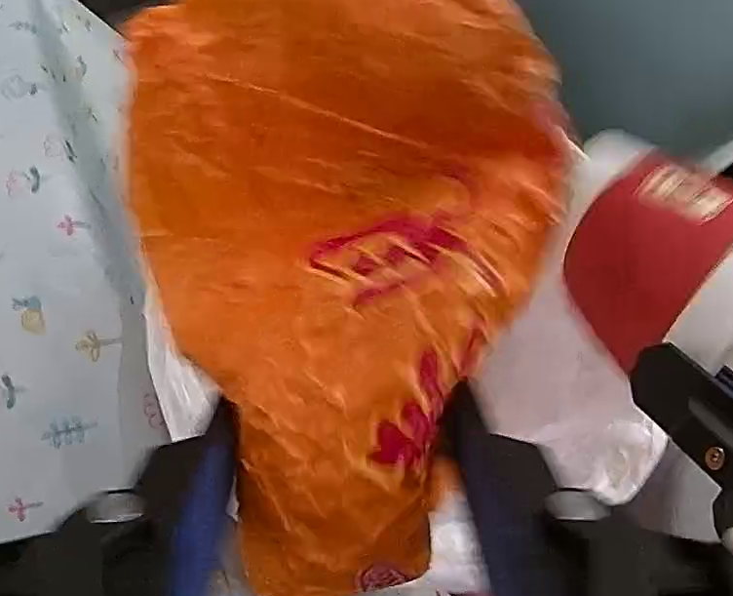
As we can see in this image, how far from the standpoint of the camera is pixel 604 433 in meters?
0.26

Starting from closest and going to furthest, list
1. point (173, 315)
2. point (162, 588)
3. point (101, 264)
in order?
point (162, 588)
point (173, 315)
point (101, 264)

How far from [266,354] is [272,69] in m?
0.05

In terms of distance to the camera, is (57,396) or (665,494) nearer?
(57,396)

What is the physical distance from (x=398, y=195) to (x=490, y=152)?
20 mm

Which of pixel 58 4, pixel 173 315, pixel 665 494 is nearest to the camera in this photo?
pixel 173 315

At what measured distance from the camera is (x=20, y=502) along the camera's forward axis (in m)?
0.21

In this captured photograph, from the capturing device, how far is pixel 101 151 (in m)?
0.35

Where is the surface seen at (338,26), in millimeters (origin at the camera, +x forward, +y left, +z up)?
(96, 5, 46)

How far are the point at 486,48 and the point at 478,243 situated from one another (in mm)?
36

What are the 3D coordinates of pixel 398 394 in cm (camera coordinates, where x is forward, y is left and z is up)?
(9.8, -0.5, -1.6)

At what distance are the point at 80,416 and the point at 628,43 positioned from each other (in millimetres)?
525

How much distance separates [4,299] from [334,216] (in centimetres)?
21.3

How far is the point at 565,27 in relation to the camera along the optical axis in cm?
48.6

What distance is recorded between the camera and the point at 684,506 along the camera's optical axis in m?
0.45

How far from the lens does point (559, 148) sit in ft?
0.37

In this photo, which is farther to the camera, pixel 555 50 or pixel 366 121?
pixel 555 50

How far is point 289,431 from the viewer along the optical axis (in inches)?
3.85

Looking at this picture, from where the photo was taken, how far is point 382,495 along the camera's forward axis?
0.327 feet

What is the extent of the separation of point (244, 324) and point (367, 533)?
4.4cm

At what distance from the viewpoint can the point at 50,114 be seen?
0.943 feet

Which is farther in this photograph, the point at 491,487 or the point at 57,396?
the point at 57,396

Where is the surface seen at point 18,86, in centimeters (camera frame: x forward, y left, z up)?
(28.6, 20.0, 11.7)
